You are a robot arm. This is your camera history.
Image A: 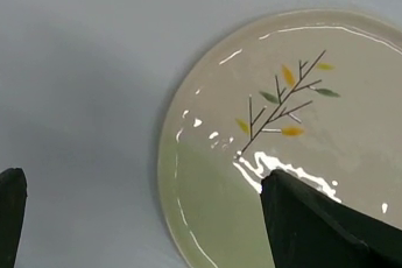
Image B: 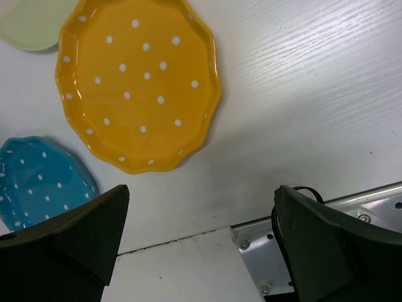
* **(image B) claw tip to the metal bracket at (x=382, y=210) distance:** 174 millimetres
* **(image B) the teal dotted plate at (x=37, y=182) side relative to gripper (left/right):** left
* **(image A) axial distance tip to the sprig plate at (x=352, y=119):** 112 millimetres
